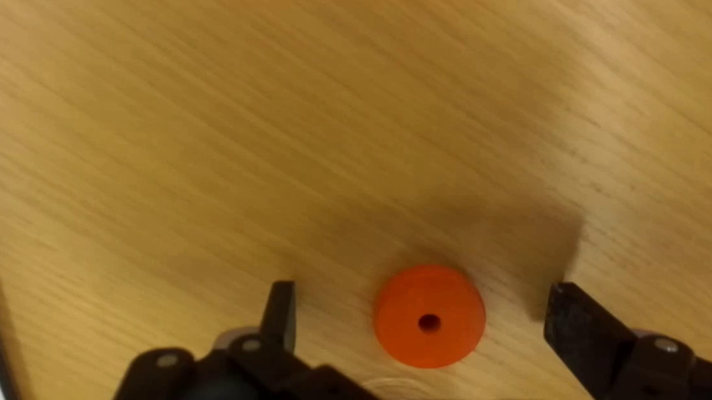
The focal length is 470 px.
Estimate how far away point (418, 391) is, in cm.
17.8
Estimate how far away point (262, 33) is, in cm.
13.3
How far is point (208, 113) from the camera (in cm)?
14.1
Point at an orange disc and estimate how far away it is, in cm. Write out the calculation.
Location: (430, 313)
Edges: (373, 316), (485, 316)
Apparent size = 485 - 373 = 112 px
Physical size ≈ 3.6 cm
Depth = focal length × physical size / apparent size = 470 × 3.6 / 112 = 15.1 cm
